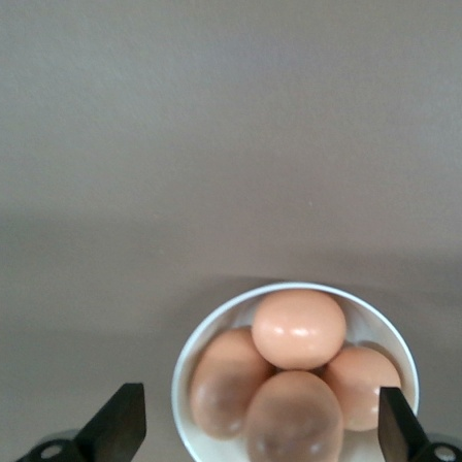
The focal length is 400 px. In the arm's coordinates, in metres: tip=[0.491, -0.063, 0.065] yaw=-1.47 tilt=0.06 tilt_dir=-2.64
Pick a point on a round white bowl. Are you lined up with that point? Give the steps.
Round white bowl: at (192, 364)
Where the gripper would land: (266, 365)
Error right in the image ≈ -0.038 m
Error up in the image ≈ -0.003 m
Image right, in the arm's axes = (cos(yaw), sin(yaw)) = (cos(-1.47), sin(-1.47)) = (0.101, -0.995)
Image up, in the arm's axes = (-sin(yaw), cos(yaw)) = (0.995, 0.101)
Move = error right · image right + error up · image up = -0.038 · (0.101, -0.995) + (-0.003) · (0.995, 0.101) = (-0.007, 0.038) m
Target = tip + move = (0.491, -0.063) + (-0.007, 0.038) = (0.484, -0.025) m
Length of the move = √((-0.007)² + 0.038²) = 0.039 m
Lined up (within 0.02 m)? 0.039 ≥ 0.02, so no
